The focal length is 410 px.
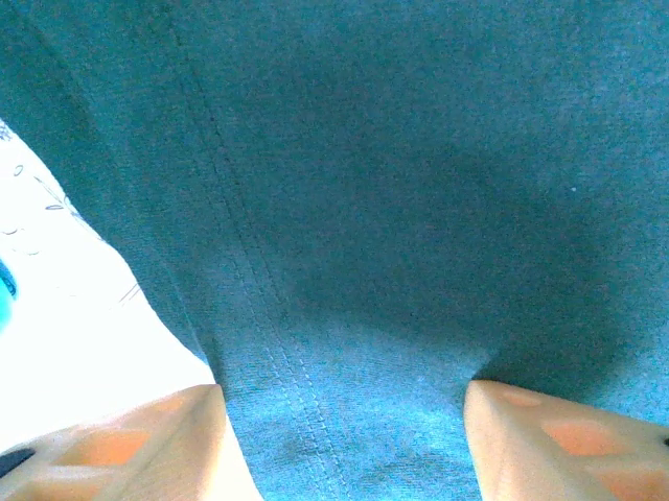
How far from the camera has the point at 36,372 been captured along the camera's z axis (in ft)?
0.507

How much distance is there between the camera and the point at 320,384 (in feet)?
0.325

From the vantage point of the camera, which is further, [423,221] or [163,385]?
[163,385]

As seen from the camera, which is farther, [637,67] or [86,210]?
[86,210]

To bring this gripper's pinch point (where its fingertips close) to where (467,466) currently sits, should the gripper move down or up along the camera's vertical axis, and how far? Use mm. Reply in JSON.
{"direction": "down", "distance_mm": 21}

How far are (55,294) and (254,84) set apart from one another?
0.094m

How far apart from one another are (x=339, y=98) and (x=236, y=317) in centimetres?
5.4

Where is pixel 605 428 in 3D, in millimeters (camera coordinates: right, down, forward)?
(45, 30, 68)

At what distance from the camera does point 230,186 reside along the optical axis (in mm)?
82

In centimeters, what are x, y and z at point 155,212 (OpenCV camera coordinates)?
(-3.9, -0.8, 8.7)

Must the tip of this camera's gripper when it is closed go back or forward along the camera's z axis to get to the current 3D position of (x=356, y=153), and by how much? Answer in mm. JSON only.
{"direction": "back", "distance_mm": 18}

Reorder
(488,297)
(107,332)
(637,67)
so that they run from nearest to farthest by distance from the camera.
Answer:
(637,67)
(488,297)
(107,332)

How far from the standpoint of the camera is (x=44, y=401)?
0.554 feet

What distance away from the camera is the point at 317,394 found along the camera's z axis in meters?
0.101

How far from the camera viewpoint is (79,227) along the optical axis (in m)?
0.099

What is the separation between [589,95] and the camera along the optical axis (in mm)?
64

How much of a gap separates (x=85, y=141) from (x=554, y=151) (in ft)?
0.300

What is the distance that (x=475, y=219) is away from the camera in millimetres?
77

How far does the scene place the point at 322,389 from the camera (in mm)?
100

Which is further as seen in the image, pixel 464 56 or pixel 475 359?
pixel 475 359

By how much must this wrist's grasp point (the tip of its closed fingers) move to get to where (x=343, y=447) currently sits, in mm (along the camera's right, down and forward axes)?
(0, 18, 13)

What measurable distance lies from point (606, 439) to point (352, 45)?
7.8 cm

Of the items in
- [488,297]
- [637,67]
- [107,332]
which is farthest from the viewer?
[107,332]

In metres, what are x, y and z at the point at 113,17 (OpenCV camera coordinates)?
(-0.040, -0.041, 0.071)

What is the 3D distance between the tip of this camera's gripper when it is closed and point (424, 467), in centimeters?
3.3

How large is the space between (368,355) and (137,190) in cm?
6.2

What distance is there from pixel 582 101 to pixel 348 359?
6.8cm
